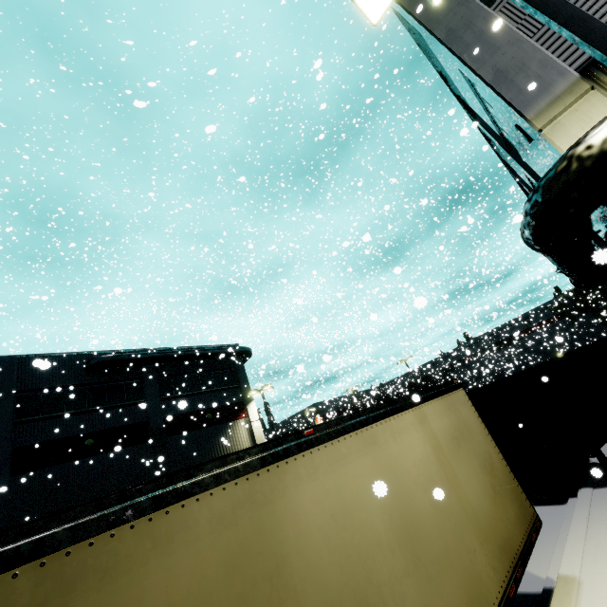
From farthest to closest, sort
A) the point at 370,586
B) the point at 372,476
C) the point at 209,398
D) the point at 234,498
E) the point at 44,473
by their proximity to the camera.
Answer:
the point at 209,398
the point at 44,473
the point at 372,476
the point at 370,586
the point at 234,498

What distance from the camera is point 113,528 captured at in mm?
2072

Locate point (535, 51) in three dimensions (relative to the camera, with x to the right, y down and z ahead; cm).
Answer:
(481, -522, 629)

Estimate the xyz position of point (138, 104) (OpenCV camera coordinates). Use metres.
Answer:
(-2.32, -2.80, 4.28)

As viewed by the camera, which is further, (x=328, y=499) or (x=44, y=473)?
(x=44, y=473)

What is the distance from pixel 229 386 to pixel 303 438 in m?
25.3

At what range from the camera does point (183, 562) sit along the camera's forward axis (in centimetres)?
221

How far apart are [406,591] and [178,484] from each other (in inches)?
106

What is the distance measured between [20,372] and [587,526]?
26806 millimetres

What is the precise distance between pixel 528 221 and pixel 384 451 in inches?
209

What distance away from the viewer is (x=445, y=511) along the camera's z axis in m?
4.21

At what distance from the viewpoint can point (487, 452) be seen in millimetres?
5816

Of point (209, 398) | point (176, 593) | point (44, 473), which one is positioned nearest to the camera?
point (176, 593)

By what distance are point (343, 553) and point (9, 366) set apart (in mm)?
24065

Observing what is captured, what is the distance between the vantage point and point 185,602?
6.89 feet

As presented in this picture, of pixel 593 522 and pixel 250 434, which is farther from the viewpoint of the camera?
pixel 250 434

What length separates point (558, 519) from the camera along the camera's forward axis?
8086mm

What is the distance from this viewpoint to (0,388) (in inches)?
698

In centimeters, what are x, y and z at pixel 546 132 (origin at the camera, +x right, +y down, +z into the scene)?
(488, -344, 609)

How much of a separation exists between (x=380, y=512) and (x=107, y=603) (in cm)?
274

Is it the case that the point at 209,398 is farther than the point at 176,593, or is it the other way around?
the point at 209,398

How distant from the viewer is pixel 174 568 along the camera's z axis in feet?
7.09

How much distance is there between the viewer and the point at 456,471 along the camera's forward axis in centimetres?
488
